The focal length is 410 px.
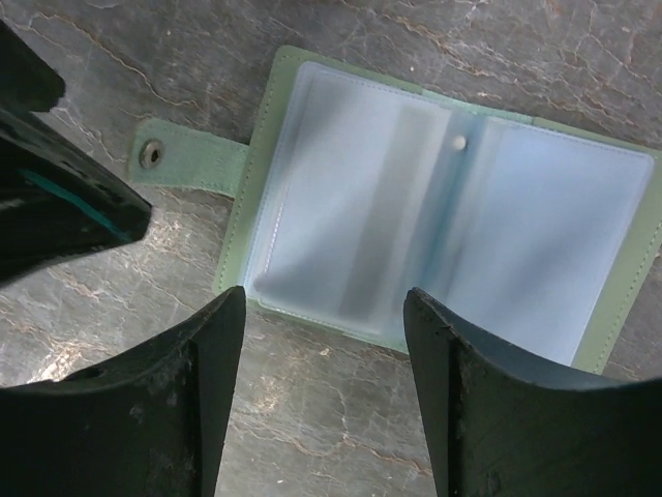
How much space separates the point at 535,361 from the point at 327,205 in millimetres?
96

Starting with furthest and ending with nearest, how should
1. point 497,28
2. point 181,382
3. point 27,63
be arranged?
point 497,28, point 27,63, point 181,382

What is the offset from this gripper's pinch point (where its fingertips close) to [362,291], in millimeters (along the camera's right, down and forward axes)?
(16, -1, 17)

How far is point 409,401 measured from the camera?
17.9 centimetres

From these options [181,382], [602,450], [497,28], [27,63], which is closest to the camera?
[602,450]

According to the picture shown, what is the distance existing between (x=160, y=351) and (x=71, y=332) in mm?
118

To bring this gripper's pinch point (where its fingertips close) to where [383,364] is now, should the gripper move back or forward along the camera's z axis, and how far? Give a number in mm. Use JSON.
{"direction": "forward", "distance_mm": 27}

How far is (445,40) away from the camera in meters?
0.16

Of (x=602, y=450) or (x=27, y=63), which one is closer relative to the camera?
(x=602, y=450)

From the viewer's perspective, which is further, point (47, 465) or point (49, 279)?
point (49, 279)

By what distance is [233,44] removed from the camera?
0.16 metres

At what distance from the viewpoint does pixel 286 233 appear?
161 millimetres

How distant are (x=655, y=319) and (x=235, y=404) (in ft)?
0.61

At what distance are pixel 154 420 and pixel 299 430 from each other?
4.83 inches

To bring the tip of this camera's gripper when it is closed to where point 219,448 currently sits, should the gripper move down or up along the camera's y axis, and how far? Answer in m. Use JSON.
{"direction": "down", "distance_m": 0.039}

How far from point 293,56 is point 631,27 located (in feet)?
0.43

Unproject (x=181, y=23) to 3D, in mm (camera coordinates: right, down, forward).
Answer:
(-58, -89, 157)

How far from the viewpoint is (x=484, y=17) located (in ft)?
0.51

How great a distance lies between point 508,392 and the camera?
66 mm

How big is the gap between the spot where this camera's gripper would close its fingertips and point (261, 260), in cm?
3.2

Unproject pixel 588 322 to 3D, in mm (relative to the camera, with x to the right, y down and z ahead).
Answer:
(99, 28, 153)

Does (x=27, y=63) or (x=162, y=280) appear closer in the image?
(x=27, y=63)

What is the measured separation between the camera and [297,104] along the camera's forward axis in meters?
0.16

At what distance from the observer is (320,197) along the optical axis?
0.518 feet

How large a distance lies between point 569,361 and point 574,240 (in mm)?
47

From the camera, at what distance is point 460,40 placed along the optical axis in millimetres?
156

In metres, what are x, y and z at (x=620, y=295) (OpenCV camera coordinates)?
(0.115, 0.018, 0.159)
